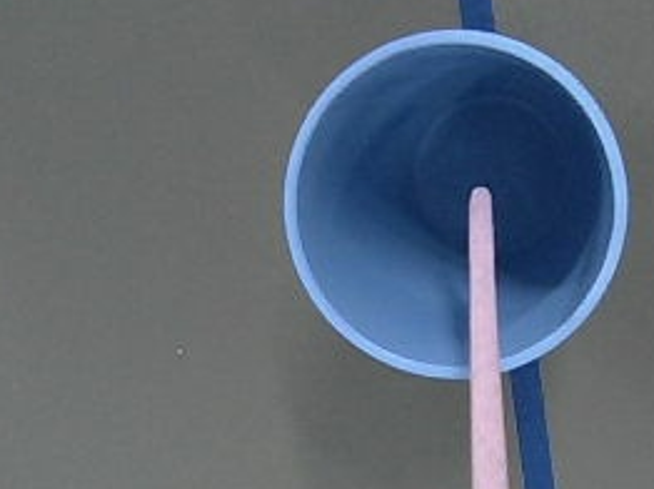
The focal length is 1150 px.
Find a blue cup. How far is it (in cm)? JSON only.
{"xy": [448, 113], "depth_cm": 35.6}
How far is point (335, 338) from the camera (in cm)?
38.7
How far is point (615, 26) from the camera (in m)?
0.35
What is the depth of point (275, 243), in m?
0.38
